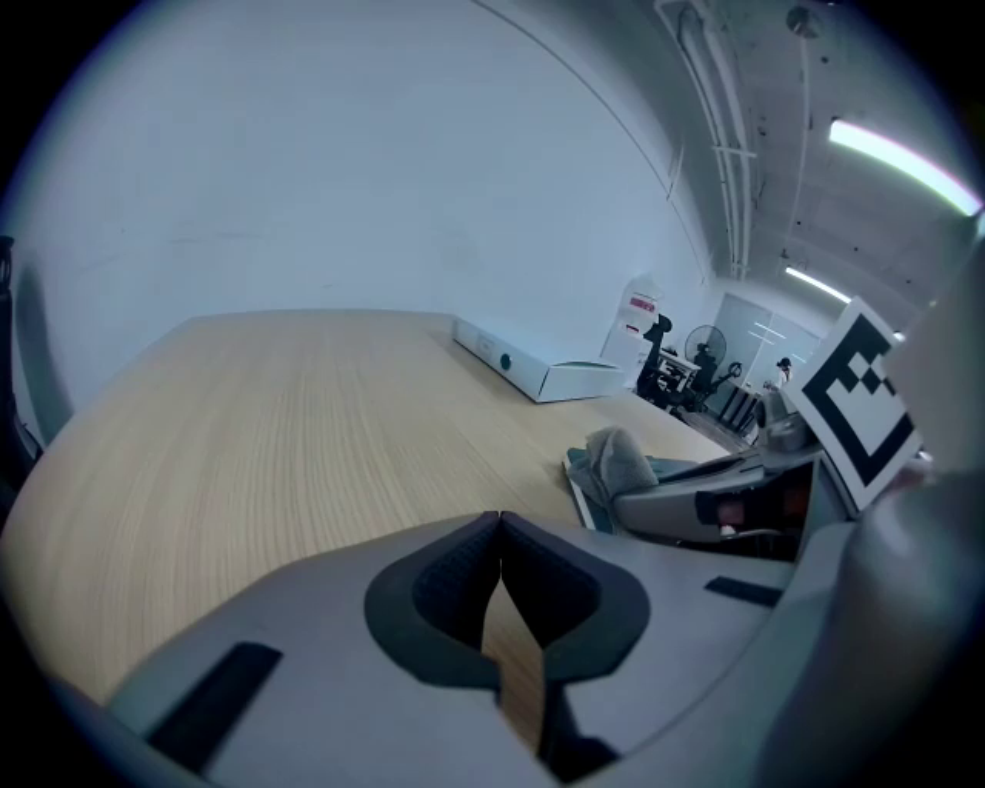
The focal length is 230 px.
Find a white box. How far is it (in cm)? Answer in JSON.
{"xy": [548, 379], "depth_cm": 30.9}
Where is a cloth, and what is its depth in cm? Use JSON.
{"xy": [613, 467], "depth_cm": 14.7}
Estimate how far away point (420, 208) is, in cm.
62.8
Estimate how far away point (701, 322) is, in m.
3.27
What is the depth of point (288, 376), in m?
0.23
